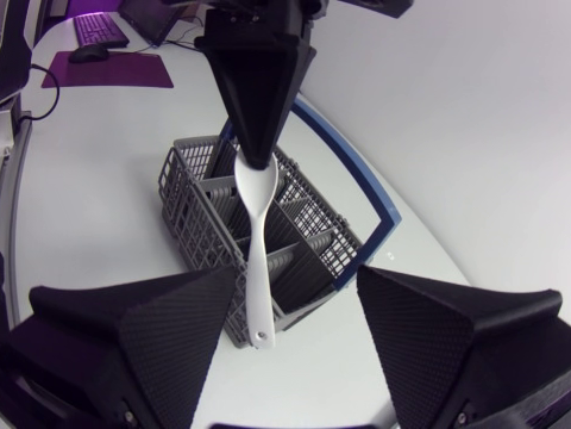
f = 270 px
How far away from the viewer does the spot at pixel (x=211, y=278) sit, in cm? Its depth is about 8.5 centimeters.
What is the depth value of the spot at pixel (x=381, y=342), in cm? I'd estimate 8.0 centimeters.
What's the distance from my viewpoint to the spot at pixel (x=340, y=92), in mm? Depth: 869 millimeters.
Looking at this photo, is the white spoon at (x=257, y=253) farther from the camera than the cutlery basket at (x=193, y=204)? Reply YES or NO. NO.
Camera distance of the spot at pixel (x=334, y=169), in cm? The spot at pixel (x=334, y=169) sits about 66.9 centimeters away.
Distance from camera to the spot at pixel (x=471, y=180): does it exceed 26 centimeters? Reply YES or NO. YES.
